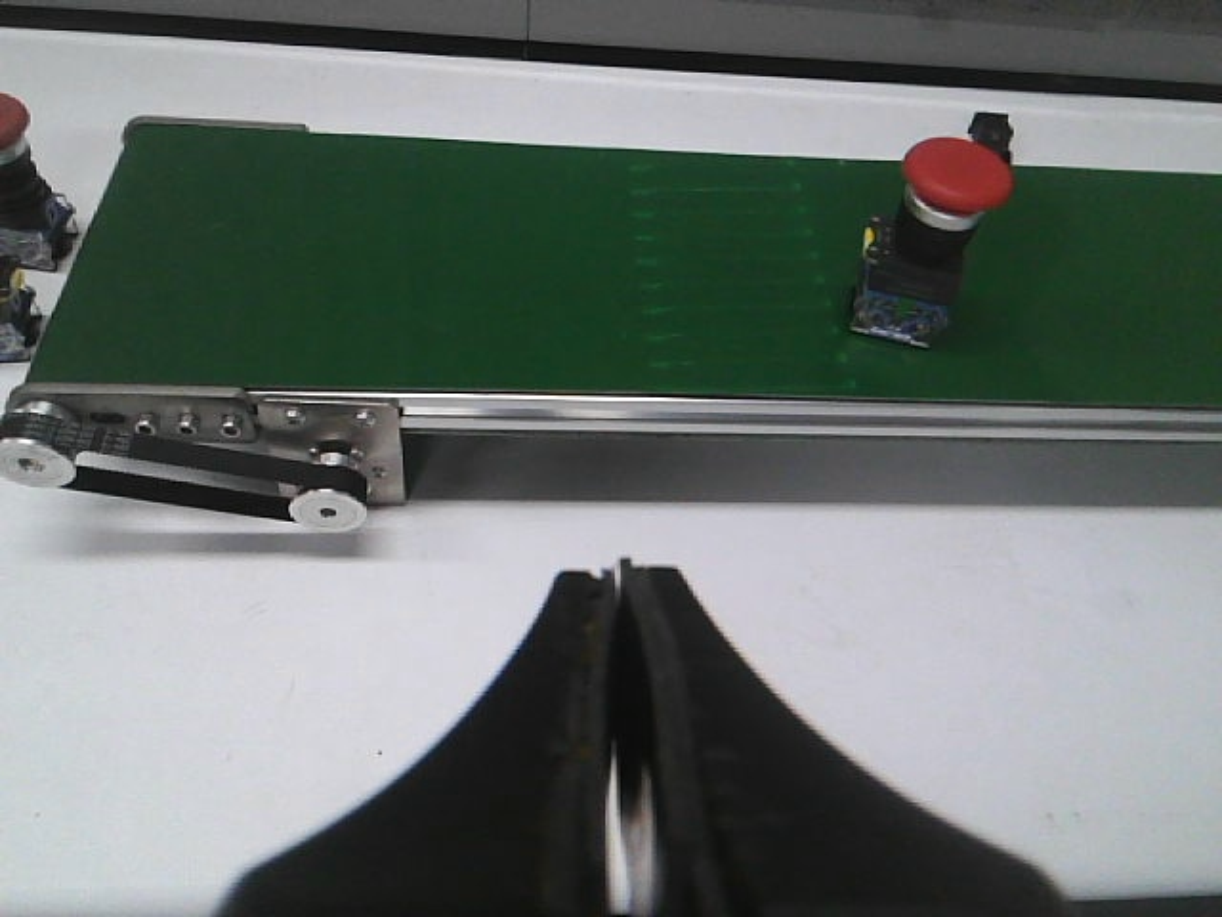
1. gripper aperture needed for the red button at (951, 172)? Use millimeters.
approximately 40 mm
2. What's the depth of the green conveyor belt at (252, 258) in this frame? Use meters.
approximately 0.373 m
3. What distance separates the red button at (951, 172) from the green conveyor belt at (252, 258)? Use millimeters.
approximately 270 mm
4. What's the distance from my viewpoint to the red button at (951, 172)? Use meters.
approximately 0.345 m
